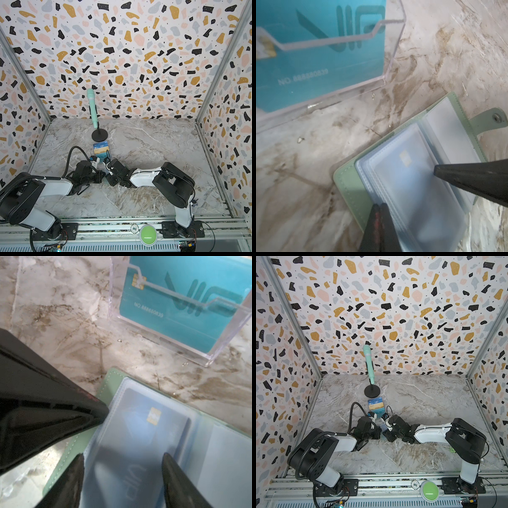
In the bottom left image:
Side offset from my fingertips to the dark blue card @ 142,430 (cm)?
Something like 1.5 cm right.
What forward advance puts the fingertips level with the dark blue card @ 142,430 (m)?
Close to 0.015 m.
